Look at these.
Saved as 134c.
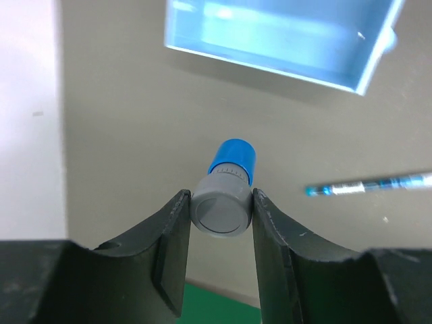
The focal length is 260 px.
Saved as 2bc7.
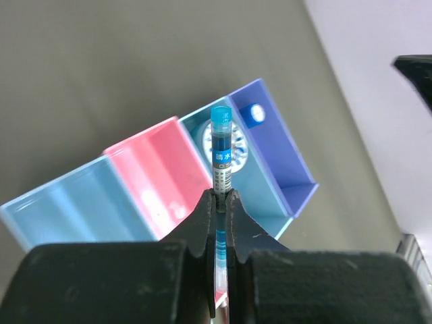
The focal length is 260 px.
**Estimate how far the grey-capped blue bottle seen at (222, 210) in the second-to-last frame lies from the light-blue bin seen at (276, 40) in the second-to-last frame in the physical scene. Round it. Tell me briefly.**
Just about 8 in.

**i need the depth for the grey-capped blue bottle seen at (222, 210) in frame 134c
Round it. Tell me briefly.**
Looks like 5 in.

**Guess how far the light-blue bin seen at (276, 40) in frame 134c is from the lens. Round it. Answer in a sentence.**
It's 10 in away.

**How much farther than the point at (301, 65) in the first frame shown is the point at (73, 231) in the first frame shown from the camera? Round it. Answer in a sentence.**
Depth difference is 10 in.

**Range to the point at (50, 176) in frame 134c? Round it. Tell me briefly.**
17 in, roughly.

